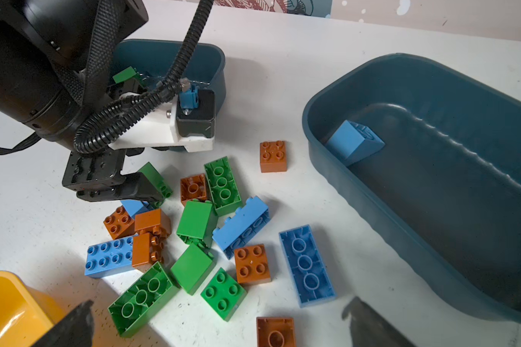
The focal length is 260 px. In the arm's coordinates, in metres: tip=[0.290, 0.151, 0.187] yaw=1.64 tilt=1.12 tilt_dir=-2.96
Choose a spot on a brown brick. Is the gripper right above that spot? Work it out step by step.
Brown brick: pixel (276, 340)
Where the gripper would land: (259, 346)
Error right in the picture ≈ 0.014 m
Error up in the picture ≈ 0.004 m
Picture right, in the arm's axes = (cos(yaw), sin(yaw)) = (cos(1.64), sin(1.64)) = (-0.069, 0.998)
Picture up, in the arm's axes = (-sin(yaw), cos(yaw)) = (-0.998, -0.069)
Move = error right × picture right + error up × picture up = 0.014 × (-0.069, 0.998) + 0.004 × (-0.998, -0.069) = (-0.005, 0.014) m
Goal = tip + move = (0.290, 0.151) + (-0.005, 0.014) = (0.285, 0.165) m
Length of the move = √((-0.005)² + 0.014²) = 0.015 m
Lined up (within 0.02 m)? 0.015 < 0.02, so yes
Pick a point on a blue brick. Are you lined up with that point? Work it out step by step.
Blue brick: pixel (354, 141)
Where the gripper would land: (259, 346)
Error right in the picture ≈ 0.121 m
Error up in the picture ≈ 0.173 m
Picture right, in the arm's axes = (cos(yaw), sin(yaw)) = (cos(1.64), sin(1.64)) = (-0.069, 0.998)
Picture up, in the arm's axes = (-sin(yaw), cos(yaw)) = (-0.998, -0.069)
Move = error right × picture right + error up × picture up = 0.121 × (-0.069, 0.998) + 0.173 × (-0.998, -0.069) = (-0.181, 0.109) m
Goal = tip + move = (0.290, 0.151) + (-0.181, 0.109) = (0.109, 0.260) m
Length of the move = √((-0.181)² + 0.109²) = 0.211 m
Lined up (within 0.02 m)? 0.211 ≥ 0.02, so no
